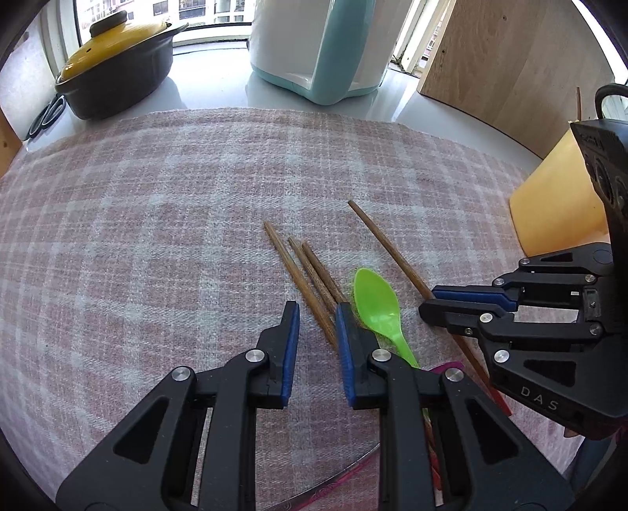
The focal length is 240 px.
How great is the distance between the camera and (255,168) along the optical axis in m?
0.164

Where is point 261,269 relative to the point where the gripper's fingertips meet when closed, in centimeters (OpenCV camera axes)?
(-3.0, -2.3, 0.5)

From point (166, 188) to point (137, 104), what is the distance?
6.28 inches

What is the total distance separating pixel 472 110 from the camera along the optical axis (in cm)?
30.1

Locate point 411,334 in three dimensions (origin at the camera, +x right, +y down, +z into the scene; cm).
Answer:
(6.0, 5.3, 13.5)

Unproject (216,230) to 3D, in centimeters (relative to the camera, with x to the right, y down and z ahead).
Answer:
(-6.0, -1.1, 13.9)

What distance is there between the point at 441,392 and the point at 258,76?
1.049 ft

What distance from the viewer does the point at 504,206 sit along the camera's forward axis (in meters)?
0.213

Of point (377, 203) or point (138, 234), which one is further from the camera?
point (377, 203)

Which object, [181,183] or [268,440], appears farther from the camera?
[181,183]

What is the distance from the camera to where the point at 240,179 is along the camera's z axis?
6.22 inches

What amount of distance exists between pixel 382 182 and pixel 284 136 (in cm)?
8.7

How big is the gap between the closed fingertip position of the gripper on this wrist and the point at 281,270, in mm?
30

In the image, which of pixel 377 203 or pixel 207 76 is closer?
pixel 377 203

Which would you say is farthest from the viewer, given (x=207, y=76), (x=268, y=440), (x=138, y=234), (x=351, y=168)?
(x=207, y=76)

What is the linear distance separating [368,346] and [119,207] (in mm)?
181

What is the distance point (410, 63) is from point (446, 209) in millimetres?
320

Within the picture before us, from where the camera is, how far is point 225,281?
12.8 cm

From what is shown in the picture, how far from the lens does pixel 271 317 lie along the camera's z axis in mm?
125

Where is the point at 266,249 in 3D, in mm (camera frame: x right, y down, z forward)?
(-28, 1, 141)

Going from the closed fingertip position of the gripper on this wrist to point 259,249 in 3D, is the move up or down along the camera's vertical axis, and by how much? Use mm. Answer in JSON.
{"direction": "up", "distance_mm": 34}

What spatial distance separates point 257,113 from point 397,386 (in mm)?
224

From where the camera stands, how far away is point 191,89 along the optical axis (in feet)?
0.665

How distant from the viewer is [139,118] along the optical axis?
0.169 metres

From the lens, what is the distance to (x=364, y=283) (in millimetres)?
136

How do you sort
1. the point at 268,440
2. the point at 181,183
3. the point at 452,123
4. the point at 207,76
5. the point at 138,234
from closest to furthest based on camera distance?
the point at 268,440 < the point at 138,234 < the point at 181,183 < the point at 207,76 < the point at 452,123

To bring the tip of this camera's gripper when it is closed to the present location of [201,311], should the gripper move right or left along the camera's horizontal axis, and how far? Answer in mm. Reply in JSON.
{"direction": "left", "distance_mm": 62}
